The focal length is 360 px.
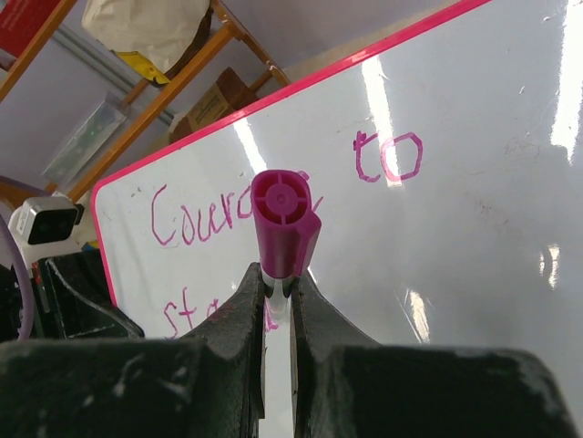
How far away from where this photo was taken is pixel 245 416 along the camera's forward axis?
0.069 m

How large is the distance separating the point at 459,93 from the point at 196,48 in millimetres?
385

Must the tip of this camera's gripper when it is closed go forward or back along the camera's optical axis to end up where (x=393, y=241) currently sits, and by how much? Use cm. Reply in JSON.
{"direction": "forward", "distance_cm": 3.4}

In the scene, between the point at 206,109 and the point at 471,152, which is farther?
the point at 206,109

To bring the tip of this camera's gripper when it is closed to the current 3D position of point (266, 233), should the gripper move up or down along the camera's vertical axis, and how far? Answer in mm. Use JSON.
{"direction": "up", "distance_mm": 18}

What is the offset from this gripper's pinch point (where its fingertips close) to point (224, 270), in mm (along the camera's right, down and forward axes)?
(-43, 14, 101)

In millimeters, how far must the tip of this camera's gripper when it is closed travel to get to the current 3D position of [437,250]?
78

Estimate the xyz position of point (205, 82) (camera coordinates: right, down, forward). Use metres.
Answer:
(-0.167, -0.270, 0.688)

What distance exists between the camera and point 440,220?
170mm

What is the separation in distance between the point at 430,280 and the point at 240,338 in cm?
12.7

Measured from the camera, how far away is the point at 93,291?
1.098 ft

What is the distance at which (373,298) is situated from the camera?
19.4 cm

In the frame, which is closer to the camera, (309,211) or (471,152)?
(309,211)

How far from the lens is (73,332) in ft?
1.084

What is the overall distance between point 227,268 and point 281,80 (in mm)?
369

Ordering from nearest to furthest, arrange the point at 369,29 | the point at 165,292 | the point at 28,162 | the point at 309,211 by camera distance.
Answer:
the point at 309,211 → the point at 165,292 → the point at 369,29 → the point at 28,162

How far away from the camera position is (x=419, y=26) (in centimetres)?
16.6

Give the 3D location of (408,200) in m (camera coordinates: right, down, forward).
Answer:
(0.058, -0.011, 0.177)

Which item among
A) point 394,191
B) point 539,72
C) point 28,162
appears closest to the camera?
point 539,72

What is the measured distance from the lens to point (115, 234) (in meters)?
0.318

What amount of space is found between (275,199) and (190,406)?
0.041 m

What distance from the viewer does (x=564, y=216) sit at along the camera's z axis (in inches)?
5.65

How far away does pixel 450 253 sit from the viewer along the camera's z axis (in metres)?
0.169

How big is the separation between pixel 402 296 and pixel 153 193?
20.3 centimetres

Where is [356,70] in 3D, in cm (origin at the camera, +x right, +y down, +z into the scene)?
(3.4, -7.8, 18.4)

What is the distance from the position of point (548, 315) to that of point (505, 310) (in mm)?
16

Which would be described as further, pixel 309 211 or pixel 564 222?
pixel 564 222
